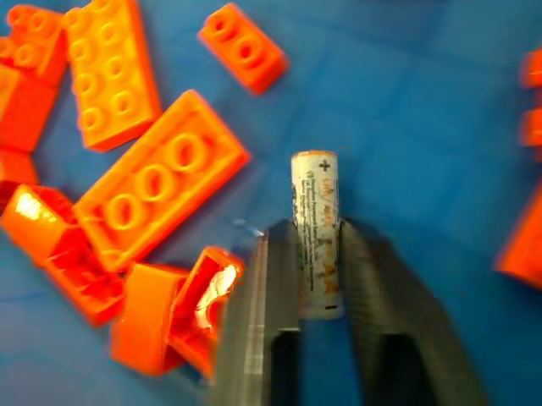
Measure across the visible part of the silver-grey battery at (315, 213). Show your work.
Real size ~ 4.8 cm
Edge pixels: (313, 150), (320, 318)
Size in pixels = sqrt((320 - 313)**2 + (318 - 150)**2) = 168 px
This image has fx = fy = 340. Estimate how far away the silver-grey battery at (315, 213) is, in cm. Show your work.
Depth = focal length * real size / size in pixels = 340 * 4.8 / 168 = 9.7 cm
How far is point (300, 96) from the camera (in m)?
0.120
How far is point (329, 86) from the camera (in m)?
0.118
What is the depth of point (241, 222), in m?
0.117
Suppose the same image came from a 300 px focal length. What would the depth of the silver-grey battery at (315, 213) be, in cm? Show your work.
Depth = focal length * real size / size in pixels = 300 * 4.8 / 168 = 8.6 cm
